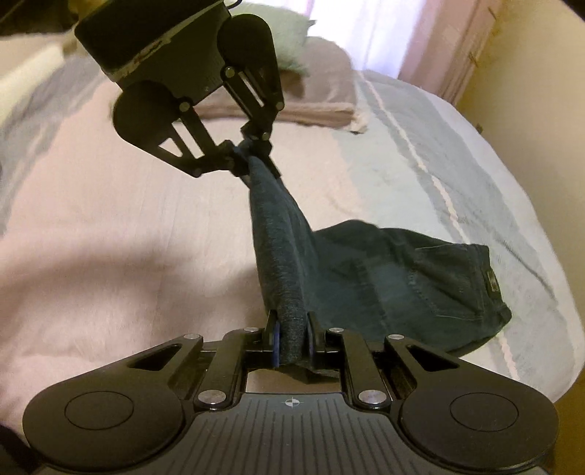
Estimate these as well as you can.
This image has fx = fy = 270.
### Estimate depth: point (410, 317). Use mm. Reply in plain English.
Maybe 350 millimeters.

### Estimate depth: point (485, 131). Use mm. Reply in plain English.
Maybe 1602 millimeters.

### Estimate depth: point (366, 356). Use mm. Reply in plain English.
Maybe 75 millimeters.

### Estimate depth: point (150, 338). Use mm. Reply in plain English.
Maybe 311 millimeters.

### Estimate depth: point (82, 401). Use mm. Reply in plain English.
Maybe 43 millimeters.

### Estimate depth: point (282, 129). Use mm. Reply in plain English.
Maybe 626 millimeters.

